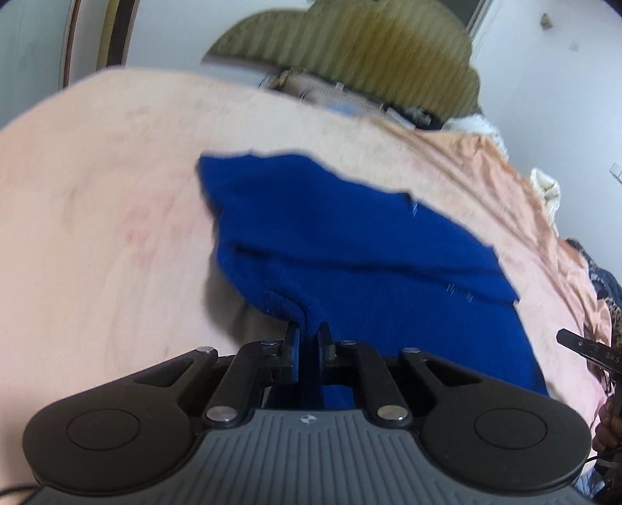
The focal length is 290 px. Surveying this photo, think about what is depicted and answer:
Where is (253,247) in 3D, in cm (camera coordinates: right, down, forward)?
(-4.5, -0.9, 23.6)

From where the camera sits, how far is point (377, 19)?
1105 millimetres

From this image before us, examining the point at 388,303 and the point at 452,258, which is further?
the point at 452,258

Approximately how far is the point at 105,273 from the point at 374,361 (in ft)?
0.616

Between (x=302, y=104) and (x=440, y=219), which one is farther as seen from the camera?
(x=302, y=104)

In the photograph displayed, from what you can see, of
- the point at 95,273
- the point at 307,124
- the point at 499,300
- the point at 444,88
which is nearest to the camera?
the point at 95,273

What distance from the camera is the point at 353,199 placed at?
13.50 inches

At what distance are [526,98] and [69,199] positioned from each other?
2.698 metres

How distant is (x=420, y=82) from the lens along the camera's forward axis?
1.470m

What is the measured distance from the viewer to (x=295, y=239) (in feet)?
0.870

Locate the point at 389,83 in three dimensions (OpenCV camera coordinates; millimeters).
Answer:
(475, -1024, 1434)

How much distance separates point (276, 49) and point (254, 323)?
1.406 meters

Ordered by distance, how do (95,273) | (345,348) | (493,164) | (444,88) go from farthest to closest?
(444,88) > (493,164) > (95,273) > (345,348)

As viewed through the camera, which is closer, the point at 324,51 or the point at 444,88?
the point at 324,51

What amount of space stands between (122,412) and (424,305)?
0.915ft

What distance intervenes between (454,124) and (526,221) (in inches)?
17.31

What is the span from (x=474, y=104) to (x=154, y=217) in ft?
7.564

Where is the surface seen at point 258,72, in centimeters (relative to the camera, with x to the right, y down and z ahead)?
(-24.8, -92.0, 121.1)

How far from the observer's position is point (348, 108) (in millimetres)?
968

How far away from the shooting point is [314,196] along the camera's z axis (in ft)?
0.963

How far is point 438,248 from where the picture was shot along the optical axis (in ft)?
1.198

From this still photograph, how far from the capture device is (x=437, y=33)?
1.215m

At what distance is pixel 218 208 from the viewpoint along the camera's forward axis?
26.3 cm
